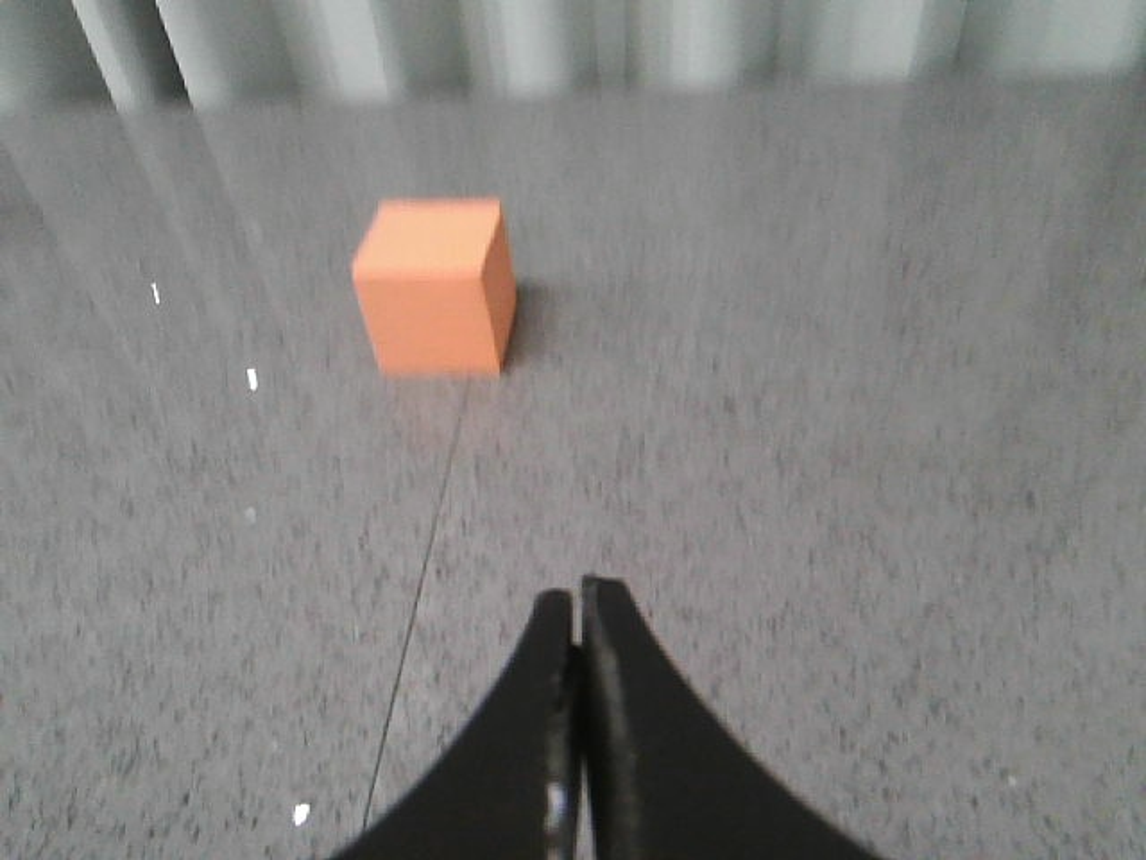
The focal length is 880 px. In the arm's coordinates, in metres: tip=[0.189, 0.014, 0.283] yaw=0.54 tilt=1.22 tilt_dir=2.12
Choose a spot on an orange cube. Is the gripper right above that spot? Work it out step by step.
Orange cube: pixel (436, 287)
Going straight down, the gripper lands: below the picture
Offset right in the picture: about -0.069 m
Offset up in the picture: about 0.270 m
Picture right, in the arm's axes = (cos(yaw), sin(yaw)) = (cos(0.54), sin(0.54)) = (0.858, 0.514)
Picture up, in the arm's axes = (-sin(yaw), cos(yaw)) = (-0.514, 0.858)
Move = offset right * picture right + offset up * picture up = -0.069 * (0.858, 0.514) + 0.270 * (-0.514, 0.858) = (-0.198, 0.196) m
Goal = tip + move = (0.189, 0.014) + (-0.198, 0.196) = (-0.009, 0.210) m
Distance to move = sqrt((-0.198)^2 + 0.196^2) = 0.279 m
Lined up (within 0.02 m)? 0.279 >= 0.02, so no
